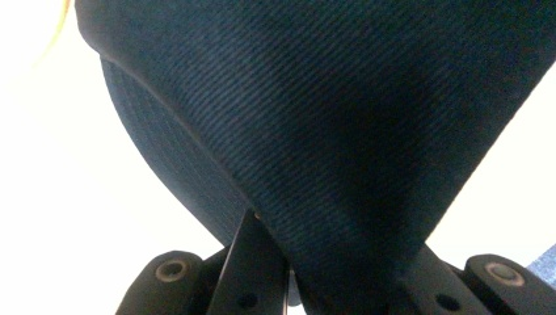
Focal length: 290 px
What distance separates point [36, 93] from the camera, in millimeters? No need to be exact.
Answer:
177 mm
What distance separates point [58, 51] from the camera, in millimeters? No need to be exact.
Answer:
172 mm
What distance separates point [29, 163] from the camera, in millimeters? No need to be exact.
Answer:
186 mm
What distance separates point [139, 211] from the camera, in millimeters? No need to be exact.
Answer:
196 mm
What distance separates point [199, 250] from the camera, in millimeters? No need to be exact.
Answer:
203 mm
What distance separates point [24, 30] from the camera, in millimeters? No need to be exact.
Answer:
168 mm
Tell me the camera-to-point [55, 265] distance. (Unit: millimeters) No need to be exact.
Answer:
202 mm
